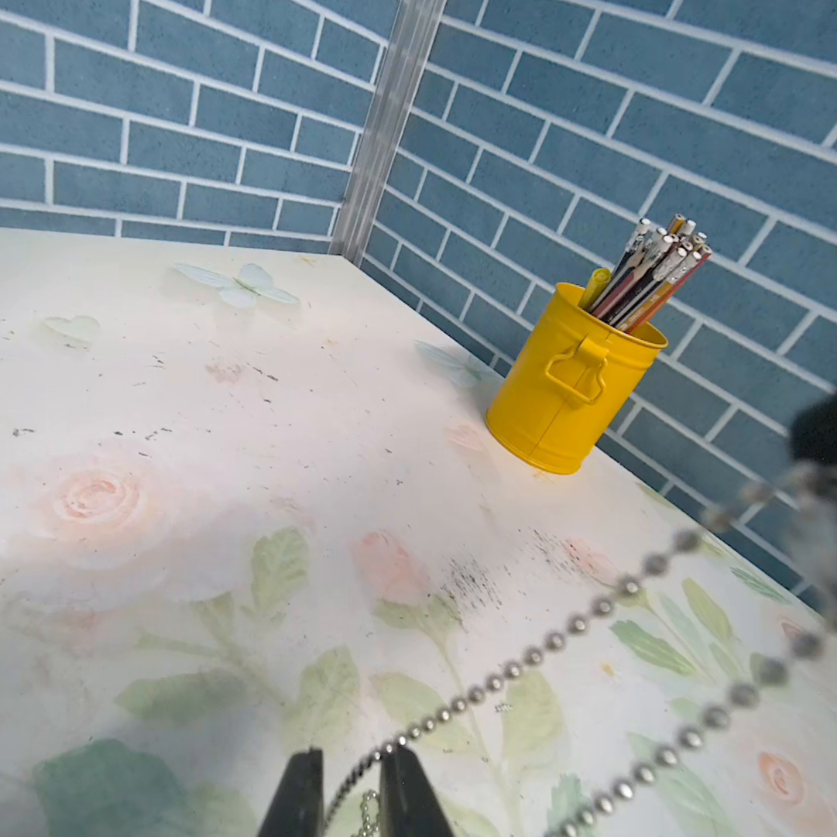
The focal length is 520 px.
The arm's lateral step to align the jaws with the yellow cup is 16.6 centimetres to the right.
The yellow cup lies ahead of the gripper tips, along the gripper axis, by 30.0 centimetres.
